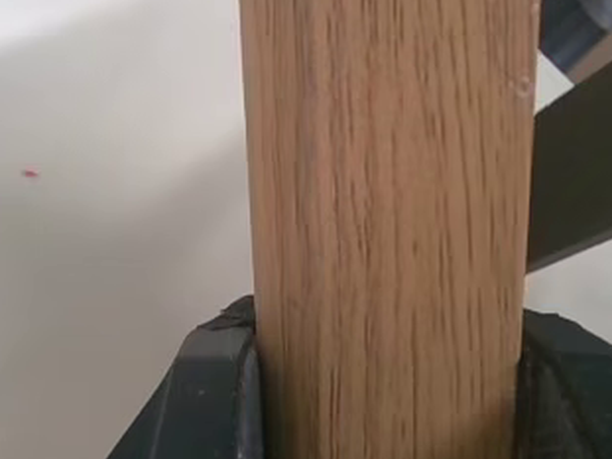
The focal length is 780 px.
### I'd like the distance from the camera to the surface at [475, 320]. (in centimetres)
8.0 centimetres

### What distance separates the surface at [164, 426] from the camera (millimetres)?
69 millimetres

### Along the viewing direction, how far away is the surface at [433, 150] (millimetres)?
79 millimetres

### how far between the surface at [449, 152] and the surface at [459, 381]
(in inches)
0.9 inches

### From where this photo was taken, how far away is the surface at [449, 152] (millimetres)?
79 millimetres

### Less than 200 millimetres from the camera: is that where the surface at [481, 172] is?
yes

